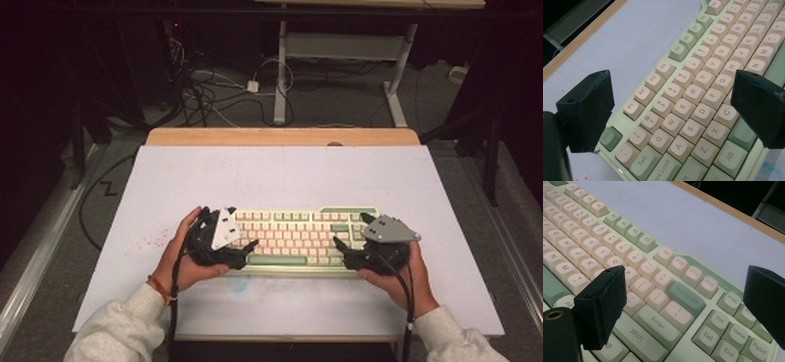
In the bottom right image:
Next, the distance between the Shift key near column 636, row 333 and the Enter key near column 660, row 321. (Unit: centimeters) 2.1 cm.
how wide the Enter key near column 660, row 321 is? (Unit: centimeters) 1.6 cm.
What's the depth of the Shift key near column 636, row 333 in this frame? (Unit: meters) 0.131 m.
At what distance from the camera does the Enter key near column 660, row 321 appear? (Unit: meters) 0.141 m.
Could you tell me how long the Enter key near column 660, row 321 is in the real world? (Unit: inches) 1.6 in.
